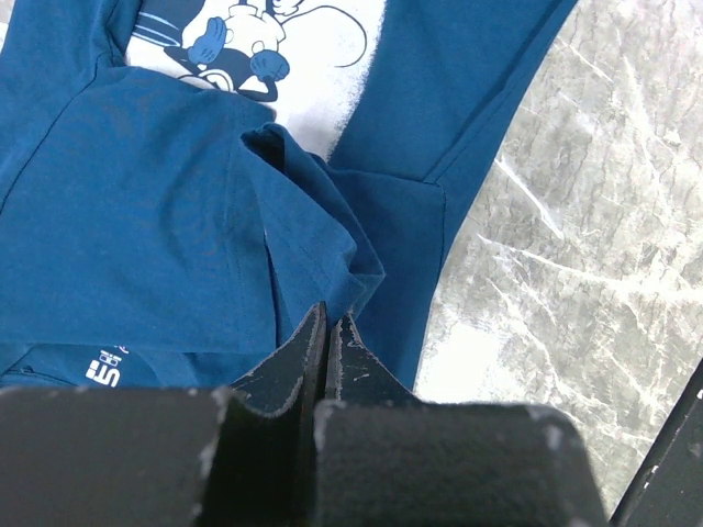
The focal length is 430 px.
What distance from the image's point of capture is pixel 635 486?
25.7 cm

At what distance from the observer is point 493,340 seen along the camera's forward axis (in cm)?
26.1

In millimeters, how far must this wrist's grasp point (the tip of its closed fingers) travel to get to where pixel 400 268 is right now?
113

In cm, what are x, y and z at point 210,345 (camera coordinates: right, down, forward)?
(-8.7, 4.9, 26.8)

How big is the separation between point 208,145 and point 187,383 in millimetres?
150

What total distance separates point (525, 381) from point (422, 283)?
3.45 inches

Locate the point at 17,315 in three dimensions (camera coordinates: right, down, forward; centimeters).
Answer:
(-21.8, 3.2, 27.8)

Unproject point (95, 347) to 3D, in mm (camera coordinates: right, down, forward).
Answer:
(-170, 54, 284)

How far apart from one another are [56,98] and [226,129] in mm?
114

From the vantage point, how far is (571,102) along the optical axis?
0.249 m

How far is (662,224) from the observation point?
9.75 inches

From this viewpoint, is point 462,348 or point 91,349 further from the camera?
point 91,349

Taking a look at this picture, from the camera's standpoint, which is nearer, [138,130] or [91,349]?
[138,130]

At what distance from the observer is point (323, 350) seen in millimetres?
108

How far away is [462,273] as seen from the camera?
0.855 ft

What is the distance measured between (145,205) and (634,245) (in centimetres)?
29.5

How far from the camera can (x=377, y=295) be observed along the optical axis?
252 millimetres

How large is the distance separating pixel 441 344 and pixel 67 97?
0.280 m

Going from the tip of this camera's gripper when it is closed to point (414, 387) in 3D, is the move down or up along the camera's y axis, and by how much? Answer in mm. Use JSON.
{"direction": "down", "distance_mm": 58}

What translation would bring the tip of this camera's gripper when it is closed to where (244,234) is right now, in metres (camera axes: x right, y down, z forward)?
(-0.058, -0.037, 0.112)

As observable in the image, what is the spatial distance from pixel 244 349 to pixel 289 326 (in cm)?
3.2

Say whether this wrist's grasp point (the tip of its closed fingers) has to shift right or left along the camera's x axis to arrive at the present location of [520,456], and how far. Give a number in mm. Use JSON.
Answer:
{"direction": "right", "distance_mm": 18}

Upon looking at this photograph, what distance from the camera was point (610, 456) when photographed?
0.258m

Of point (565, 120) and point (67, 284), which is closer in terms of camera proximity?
point (565, 120)

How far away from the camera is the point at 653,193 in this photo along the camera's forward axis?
24.7 centimetres
